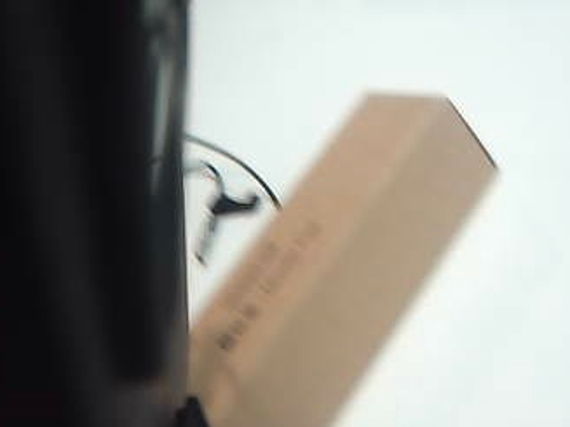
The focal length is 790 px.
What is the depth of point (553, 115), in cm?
48.5
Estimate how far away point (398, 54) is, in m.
0.644
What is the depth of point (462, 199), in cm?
46.1
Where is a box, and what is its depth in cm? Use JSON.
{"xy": [311, 304], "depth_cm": 41.0}
